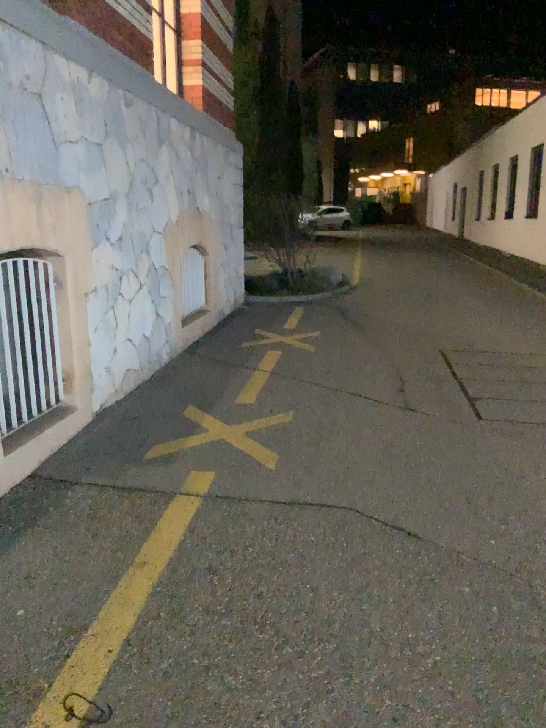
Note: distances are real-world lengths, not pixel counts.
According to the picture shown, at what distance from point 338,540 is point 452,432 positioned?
5.24 feet

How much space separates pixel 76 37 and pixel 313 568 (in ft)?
11.3

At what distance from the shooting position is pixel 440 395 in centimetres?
479

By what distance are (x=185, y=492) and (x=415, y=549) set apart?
1212 millimetres

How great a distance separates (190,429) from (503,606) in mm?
2268

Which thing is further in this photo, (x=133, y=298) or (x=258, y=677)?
(x=133, y=298)

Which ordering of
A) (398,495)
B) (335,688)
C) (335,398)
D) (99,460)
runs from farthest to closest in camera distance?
(335,398) → (99,460) → (398,495) → (335,688)

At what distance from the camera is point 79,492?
3146 millimetres

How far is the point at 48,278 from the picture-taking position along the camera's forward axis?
3578mm

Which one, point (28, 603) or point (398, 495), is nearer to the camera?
point (28, 603)

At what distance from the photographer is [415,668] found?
200cm

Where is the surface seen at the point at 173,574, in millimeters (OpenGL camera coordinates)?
(-403, -894, -2469)

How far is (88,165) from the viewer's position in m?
3.95

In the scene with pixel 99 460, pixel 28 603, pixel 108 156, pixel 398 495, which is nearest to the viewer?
pixel 28 603

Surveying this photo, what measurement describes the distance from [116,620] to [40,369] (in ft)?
6.00

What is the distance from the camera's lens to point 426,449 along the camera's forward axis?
3748 mm

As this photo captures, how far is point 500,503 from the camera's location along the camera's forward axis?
3.09 m

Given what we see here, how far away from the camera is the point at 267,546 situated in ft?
8.87

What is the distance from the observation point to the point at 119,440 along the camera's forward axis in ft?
12.6

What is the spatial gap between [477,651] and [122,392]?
3272 mm

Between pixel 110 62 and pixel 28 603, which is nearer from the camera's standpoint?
pixel 28 603

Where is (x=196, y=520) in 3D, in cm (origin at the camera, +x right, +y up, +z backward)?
(-36, -79, -290)

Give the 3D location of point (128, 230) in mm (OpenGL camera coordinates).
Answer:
(-1098, 959, -4602)
